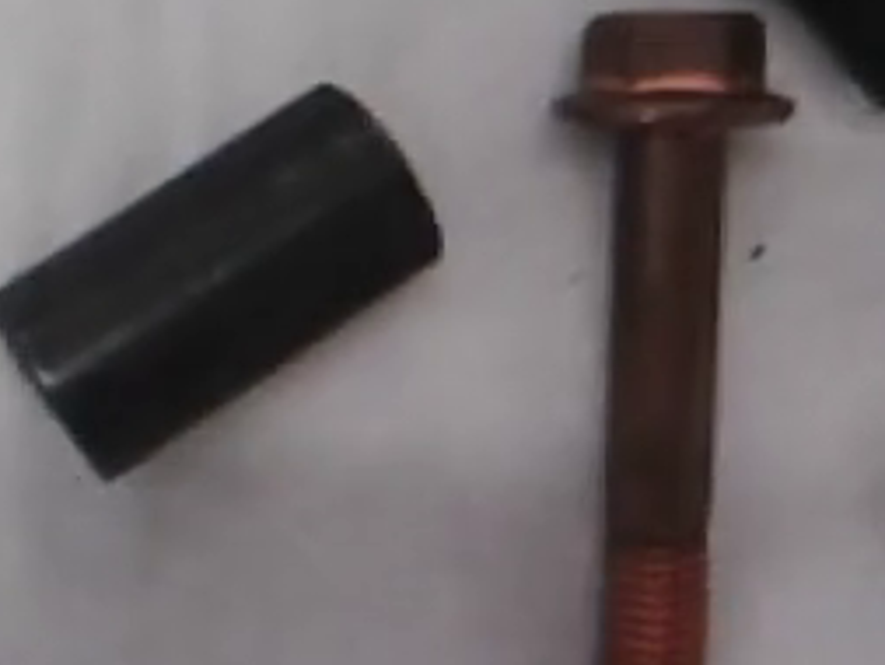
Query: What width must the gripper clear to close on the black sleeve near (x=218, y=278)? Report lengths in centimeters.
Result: 1.7 centimeters
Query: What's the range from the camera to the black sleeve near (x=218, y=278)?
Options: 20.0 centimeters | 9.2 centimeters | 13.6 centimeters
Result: 13.6 centimeters
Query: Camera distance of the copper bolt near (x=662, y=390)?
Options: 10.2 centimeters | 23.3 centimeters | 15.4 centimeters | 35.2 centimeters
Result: 15.4 centimeters
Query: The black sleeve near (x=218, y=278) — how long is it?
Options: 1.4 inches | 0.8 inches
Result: 1.4 inches
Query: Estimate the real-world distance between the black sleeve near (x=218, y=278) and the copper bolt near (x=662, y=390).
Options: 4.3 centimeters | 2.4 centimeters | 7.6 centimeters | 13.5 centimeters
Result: 4.3 centimeters
